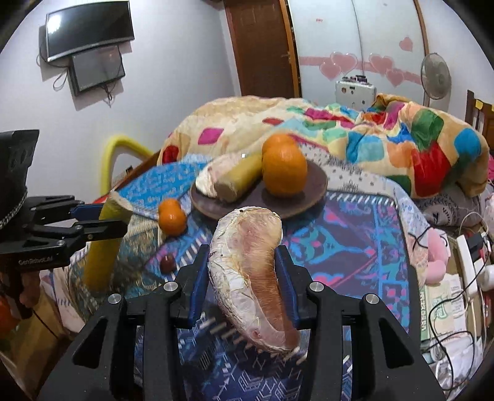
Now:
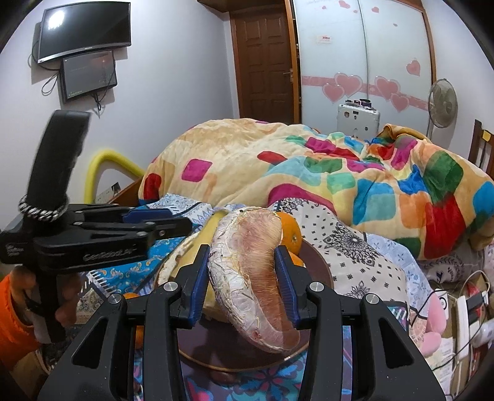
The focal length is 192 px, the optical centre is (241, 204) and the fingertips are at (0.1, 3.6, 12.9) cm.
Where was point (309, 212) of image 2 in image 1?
[308, 151]
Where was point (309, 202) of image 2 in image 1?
[307, 145]
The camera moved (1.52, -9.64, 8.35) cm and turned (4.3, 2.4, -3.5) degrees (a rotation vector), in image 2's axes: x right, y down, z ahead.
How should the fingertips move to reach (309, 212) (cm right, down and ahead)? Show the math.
Match in image 1: (308, 151)
Lens distortion: too large to triangulate
Estimated depth ≈ 34.5 cm
Right of the camera ≈ 12.9 cm
Down from the camera ≈ 1.4 cm
Offset = (right, down, depth) - fingertips = (12.9, 1.4, 34.5) - (0.1, 3.6, 12.9) = (12.8, -2.2, 21.6) cm
Would closing now pinch that exact spot? no
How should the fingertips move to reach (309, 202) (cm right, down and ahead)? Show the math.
Match in image 1: (307, 145)
Lens distortion: too large to triangulate
Estimated depth ≈ 35.6 cm
Right of the camera ≈ 13.2 cm
Down from the camera ≈ -0.3 cm
Offset = (right, down, depth) - fingertips = (13.2, -0.3, 35.6) - (0.1, 3.6, 12.9) = (13.1, -3.9, 22.7) cm
Would closing now pinch that exact spot? no
